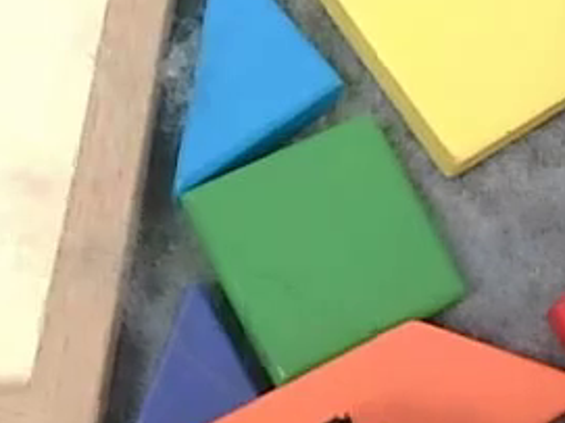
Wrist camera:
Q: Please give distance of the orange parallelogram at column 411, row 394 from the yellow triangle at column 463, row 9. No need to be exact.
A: 7 cm
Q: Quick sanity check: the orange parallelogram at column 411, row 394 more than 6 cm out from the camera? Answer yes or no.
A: yes
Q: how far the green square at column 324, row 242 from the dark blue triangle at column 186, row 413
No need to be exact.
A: 3 cm
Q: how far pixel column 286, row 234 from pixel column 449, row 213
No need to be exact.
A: 3 cm
